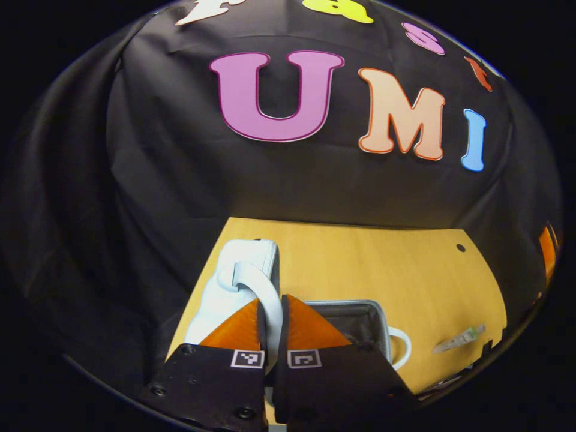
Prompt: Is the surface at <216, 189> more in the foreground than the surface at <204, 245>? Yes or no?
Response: Yes

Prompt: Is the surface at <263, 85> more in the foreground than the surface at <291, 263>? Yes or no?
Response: Yes

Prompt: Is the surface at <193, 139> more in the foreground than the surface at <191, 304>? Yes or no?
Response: No

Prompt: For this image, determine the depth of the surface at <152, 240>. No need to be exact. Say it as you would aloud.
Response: Sixty-nine centimetres

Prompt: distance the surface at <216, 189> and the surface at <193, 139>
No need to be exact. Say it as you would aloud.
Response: Twenty-three centimetres

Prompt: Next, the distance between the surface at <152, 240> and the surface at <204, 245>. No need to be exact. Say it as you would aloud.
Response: Twenty-five centimetres

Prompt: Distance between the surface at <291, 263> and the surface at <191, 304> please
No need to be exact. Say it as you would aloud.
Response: Thirty-two centimetres

